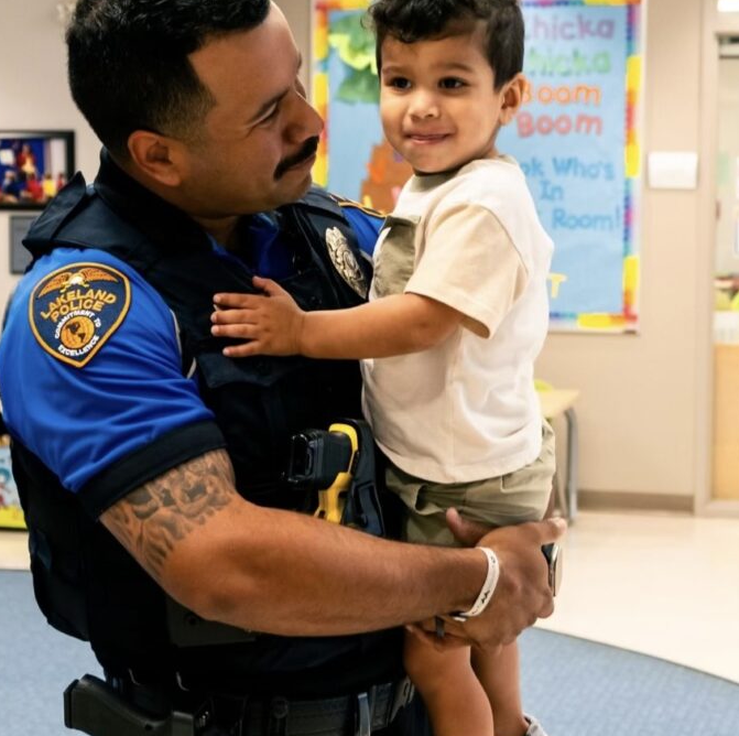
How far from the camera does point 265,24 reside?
5.15 ft

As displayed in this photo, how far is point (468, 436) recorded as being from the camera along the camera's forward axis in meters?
1.80

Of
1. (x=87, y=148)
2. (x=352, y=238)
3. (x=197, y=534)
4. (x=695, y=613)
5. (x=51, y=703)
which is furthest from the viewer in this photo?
(x=87, y=148)

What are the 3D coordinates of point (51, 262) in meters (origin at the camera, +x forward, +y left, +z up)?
(1.55, 0.31, 0.10)

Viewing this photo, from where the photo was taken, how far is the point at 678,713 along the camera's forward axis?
14.4 ft

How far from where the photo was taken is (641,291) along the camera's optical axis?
7.21 m

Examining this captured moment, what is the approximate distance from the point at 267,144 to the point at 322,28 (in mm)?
5983

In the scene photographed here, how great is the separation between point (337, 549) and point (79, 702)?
0.36 meters

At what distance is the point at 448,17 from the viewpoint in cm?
196

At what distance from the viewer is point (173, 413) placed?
1.45 m

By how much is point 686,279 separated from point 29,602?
3322 millimetres

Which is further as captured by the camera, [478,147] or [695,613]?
[695,613]

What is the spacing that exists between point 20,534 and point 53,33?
83.6 inches

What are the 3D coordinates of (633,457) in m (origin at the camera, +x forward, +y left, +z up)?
(7.28, -1.20, -0.41)

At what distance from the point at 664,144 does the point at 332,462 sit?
19.2ft

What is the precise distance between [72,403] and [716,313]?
6.08 m

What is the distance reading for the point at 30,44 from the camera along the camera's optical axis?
677 centimetres

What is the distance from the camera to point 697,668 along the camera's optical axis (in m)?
4.81

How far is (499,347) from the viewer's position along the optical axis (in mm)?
1852

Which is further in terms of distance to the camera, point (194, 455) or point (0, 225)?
point (0, 225)

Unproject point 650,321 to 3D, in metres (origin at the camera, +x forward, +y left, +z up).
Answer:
(7.22, -1.26, 0.21)

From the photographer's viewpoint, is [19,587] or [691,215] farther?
[691,215]

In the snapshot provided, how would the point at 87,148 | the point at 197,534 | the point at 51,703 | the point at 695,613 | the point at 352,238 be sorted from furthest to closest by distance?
the point at 87,148 > the point at 695,613 > the point at 51,703 > the point at 352,238 > the point at 197,534
